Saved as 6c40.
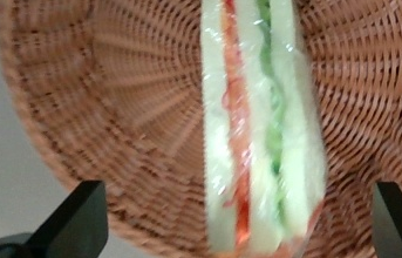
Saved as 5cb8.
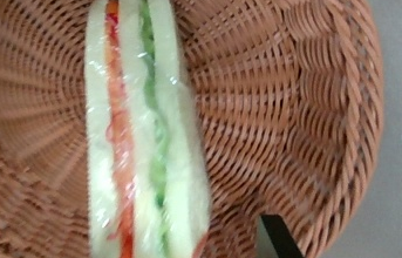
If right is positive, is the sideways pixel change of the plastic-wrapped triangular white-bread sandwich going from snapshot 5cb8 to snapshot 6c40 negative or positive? Positive.
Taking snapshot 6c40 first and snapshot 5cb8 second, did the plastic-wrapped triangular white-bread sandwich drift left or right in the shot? Left.
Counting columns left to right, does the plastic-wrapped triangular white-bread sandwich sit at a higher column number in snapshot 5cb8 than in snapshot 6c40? No.
